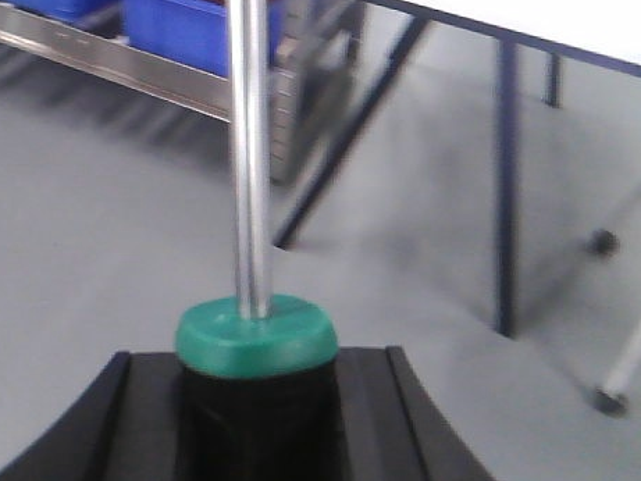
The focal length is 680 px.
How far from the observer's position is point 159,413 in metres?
0.10

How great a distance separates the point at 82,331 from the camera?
1403mm

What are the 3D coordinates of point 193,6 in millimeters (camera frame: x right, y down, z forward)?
(-266, -495, 1418)

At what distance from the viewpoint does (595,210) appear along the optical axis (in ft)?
6.32

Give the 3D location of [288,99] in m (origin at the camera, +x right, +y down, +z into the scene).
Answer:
(-0.075, -0.333, 1.605)

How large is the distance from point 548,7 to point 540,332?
746mm

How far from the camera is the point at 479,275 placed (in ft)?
5.53

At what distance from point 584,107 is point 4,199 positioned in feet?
5.83

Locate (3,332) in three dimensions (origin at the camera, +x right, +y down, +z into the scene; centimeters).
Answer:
(-65.3, 19.1, 137.2)

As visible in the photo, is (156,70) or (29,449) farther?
(156,70)

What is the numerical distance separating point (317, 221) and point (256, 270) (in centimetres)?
162.4

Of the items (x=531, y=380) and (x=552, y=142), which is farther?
(x=552, y=142)

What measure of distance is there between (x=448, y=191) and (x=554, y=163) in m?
0.37

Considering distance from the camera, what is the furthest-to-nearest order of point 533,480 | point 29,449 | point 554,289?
point 554,289 → point 533,480 → point 29,449

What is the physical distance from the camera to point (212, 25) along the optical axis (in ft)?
4.71

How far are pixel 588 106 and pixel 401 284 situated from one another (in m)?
1.09

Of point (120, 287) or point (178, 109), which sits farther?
point (178, 109)

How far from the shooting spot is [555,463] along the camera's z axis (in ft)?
4.48

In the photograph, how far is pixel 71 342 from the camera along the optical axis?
4.535 ft

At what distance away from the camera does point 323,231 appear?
1715mm

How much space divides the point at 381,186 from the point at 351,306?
0.44 meters

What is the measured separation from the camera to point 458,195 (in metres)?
1.89

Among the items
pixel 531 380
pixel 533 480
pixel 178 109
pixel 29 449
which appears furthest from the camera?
pixel 178 109
